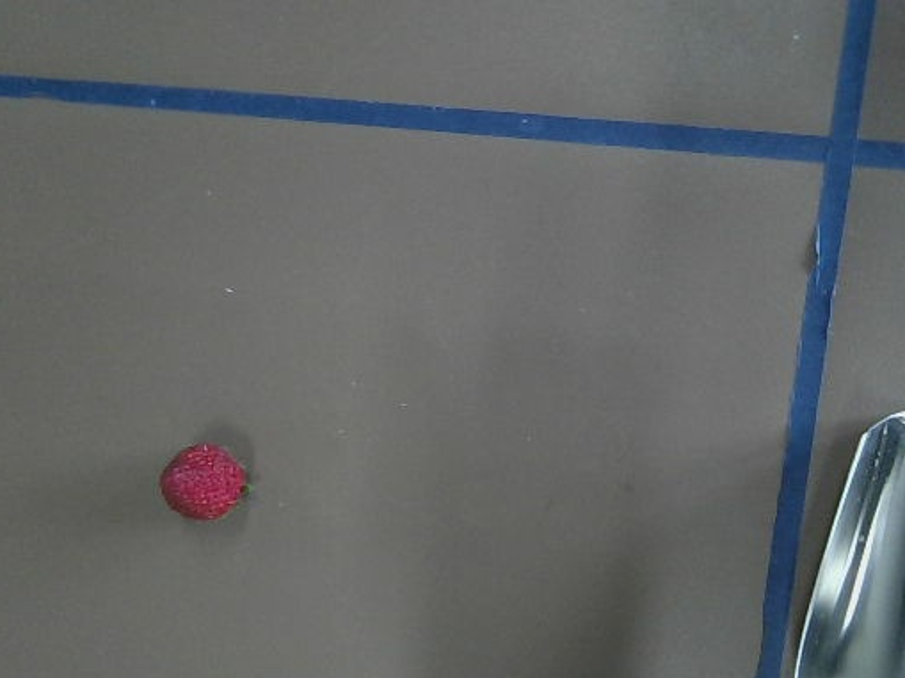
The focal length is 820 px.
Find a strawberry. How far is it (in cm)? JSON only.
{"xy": [203, 481], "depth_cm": 32.3}
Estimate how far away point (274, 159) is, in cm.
34.5
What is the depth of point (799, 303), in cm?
31.2
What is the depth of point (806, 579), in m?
0.312
